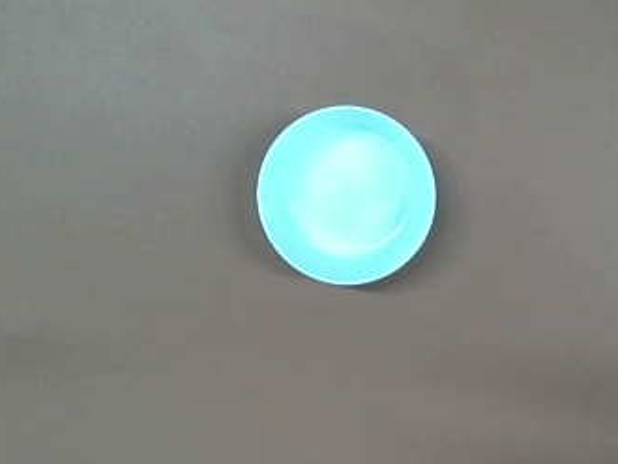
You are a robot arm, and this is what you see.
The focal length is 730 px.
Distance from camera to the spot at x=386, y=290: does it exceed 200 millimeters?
yes

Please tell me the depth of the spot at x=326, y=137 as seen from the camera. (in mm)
It's 521 millimeters away.

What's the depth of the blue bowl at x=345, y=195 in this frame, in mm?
Looks like 529 millimeters.

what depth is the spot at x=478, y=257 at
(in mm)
Looks like 528 millimeters.

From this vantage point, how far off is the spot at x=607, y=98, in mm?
Its depth is about 508 millimeters.

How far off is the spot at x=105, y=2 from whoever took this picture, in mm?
546 millimeters, roughly.

